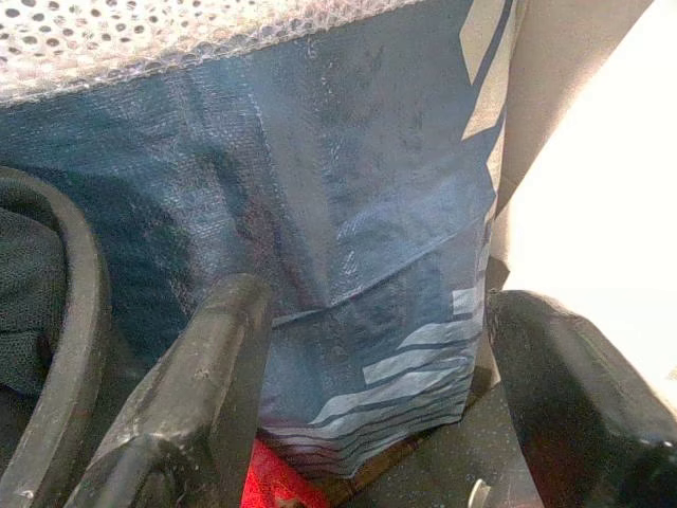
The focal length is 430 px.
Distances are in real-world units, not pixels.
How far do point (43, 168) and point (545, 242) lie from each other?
1.529 feet

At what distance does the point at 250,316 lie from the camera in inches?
3.10

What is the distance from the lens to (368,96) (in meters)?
0.291

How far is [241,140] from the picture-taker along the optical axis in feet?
0.819

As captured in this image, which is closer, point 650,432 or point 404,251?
point 650,432

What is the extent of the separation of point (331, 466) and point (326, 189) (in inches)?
17.11

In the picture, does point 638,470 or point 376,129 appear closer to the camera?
point 638,470

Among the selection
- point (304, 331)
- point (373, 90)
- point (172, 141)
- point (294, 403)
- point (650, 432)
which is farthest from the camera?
point (294, 403)

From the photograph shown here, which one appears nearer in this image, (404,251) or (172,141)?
(172,141)

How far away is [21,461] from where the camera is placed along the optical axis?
3.69 inches

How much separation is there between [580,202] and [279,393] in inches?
13.64

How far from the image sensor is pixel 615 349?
0.070 meters

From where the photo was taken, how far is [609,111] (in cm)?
37.0

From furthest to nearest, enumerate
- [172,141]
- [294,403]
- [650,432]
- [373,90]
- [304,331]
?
[294,403] → [304,331] → [373,90] → [172,141] → [650,432]

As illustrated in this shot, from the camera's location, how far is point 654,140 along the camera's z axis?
1.136 ft

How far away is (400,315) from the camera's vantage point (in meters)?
0.427

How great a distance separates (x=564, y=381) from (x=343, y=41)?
0.784 ft

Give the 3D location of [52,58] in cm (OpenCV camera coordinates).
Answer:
(-12.3, -8.2, 18.1)

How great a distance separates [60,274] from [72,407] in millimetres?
44

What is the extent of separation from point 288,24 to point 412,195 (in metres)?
0.178

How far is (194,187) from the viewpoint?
0.836 ft

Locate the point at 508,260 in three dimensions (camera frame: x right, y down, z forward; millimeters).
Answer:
(210, 11, 546)

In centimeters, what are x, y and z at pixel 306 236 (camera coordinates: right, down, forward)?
(-2.6, -1.1, 31.1)
